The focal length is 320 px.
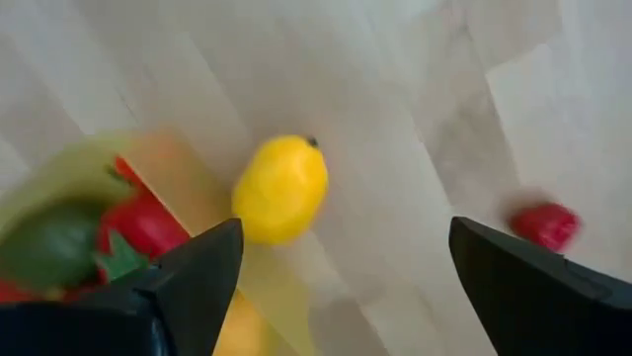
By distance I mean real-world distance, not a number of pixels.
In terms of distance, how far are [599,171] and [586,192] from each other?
0.053 feet

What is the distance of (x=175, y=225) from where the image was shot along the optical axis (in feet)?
0.546

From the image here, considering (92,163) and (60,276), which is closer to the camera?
(60,276)

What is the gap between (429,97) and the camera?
0.199 metres

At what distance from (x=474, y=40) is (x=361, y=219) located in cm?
13.3

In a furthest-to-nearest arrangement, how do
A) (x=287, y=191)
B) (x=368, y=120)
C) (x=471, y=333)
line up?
(x=471, y=333) > (x=368, y=120) > (x=287, y=191)

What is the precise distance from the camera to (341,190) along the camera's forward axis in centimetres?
22.2

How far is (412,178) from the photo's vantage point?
218 mm

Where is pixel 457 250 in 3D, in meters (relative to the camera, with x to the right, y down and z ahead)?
(0.045, 0.023, 0.102)

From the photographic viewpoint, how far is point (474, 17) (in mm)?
182

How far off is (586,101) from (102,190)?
1.062 feet

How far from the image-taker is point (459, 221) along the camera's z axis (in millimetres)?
103

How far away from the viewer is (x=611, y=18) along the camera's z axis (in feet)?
0.595

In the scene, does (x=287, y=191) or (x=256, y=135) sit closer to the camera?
(x=287, y=191)

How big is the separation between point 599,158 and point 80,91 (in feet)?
1.116

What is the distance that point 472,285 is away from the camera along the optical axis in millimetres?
94

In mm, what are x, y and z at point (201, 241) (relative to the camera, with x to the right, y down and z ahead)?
(-30, 17, 84)

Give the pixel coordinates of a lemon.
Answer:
(279, 190)
